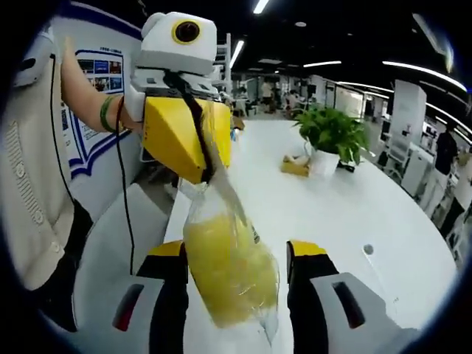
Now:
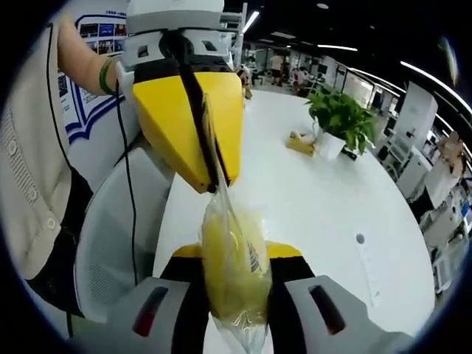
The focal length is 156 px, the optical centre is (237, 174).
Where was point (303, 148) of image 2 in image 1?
[298, 170]
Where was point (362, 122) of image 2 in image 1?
[353, 131]
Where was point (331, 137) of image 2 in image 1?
[324, 154]
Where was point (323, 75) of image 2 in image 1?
[313, 95]
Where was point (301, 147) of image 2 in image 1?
[295, 170]
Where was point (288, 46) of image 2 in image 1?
[276, 72]
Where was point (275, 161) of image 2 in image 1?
[271, 187]
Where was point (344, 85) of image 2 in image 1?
[335, 101]
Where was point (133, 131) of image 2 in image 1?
[133, 172]
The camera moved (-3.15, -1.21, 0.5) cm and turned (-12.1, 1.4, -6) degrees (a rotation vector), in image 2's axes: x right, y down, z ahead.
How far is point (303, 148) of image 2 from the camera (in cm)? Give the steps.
Match in image 1: (298, 170)
Lens distortion: too large to triangulate
Depth ≈ 65.4 cm
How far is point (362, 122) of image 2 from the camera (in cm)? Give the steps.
Match in image 1: (353, 131)
Lens distortion: too large to triangulate
Depth ≈ 46.3 cm
